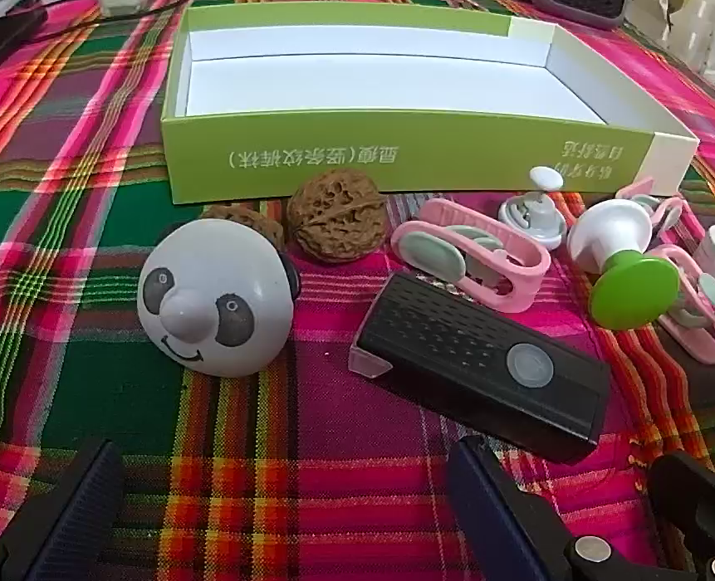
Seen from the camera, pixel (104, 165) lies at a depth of 19.3 centimeters.
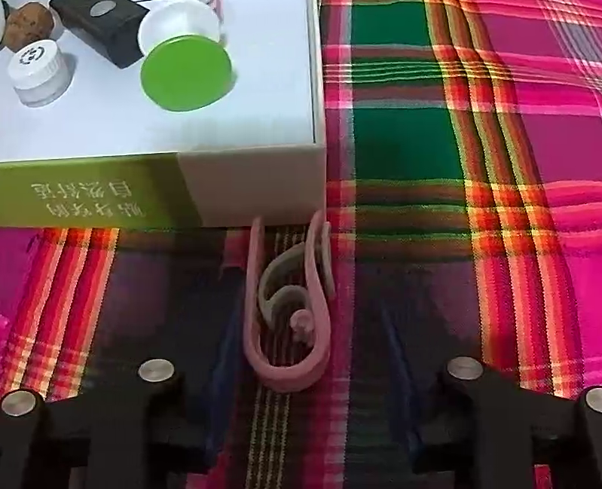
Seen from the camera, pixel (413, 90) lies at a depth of 17.0 centimeters.
